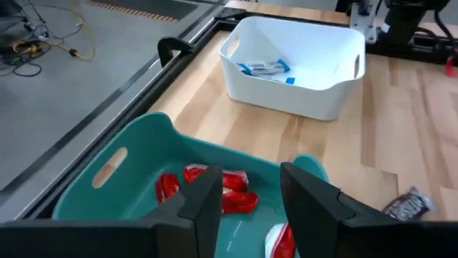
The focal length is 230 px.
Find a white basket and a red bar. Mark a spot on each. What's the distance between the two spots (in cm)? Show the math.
White basket: at (300, 64), depth ≈ 41.7 cm
Red bar: at (281, 240), depth ≈ 21.3 cm
Offset across the image ≈ 23.4 cm
Depth offset = 41.7 - 21.3 = 20.4 cm
Straight-line distance = √(offset across the image² + depth offset²) = √(23.4² + 20.4²) = 31.0 cm
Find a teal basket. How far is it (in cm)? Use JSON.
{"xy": [107, 172], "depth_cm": 23.6}
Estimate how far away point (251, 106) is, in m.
0.368
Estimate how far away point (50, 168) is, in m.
1.334
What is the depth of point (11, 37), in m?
2.381
